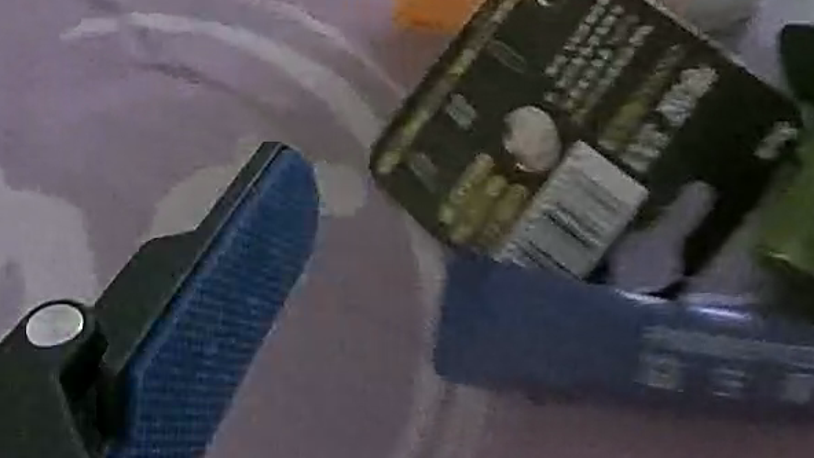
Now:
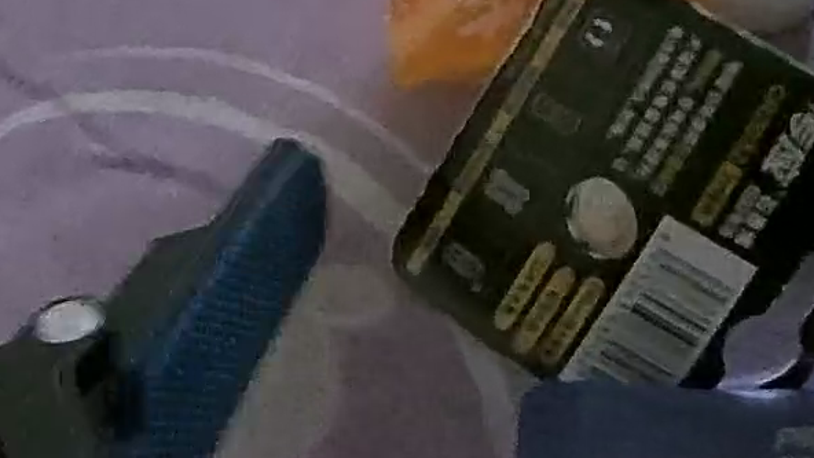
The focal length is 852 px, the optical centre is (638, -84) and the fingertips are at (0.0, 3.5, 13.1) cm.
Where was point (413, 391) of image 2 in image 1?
[365, 265]
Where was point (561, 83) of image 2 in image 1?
[514, 32]
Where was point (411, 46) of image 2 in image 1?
out of view
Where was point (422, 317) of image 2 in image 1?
[383, 207]
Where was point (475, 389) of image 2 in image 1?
[414, 267]
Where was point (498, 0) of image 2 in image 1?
out of view
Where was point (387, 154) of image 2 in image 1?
[374, 81]
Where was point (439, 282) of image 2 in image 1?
[401, 181]
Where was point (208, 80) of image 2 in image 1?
[243, 14]
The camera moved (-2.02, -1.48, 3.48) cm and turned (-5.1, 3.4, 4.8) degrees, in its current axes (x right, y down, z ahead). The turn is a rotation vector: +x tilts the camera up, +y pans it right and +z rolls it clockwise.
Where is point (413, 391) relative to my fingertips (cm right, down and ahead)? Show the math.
In image 1: (365, 265)
Lens distortion: too large to triangulate
Depth ≈ 10.9 cm
Right of the camera ≈ -3.3 cm
Down from the camera ≈ 7.1 cm
From the fingertips = (right, down, depth) - fingertips = (-3.3, 7.1, 10.9) - (0.0, 3.5, 13.1) = (-3.3, 3.6, -2.2) cm
Between the fingers? no
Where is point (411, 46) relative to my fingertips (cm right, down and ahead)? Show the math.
In image 1: out of view, so can't triangulate
Depth ≈ 13.6 cm
Right of the camera = (x - centre x) × depth / focal length = (411 - 638) × 13.6 / 852 = -3.6 cm
Down from the camera = (y - centre y) × depth / focal length = (46 - (-84)) × 13.6 / 852 = 2.1 cm
From the fingertips = (right, down, depth) - fingertips = (-3.6, 2.1, 13.6) - (0.0, 3.5, 13.1) = (-3.6, -1.4, 0.5) cm
Between the fingers? maybe
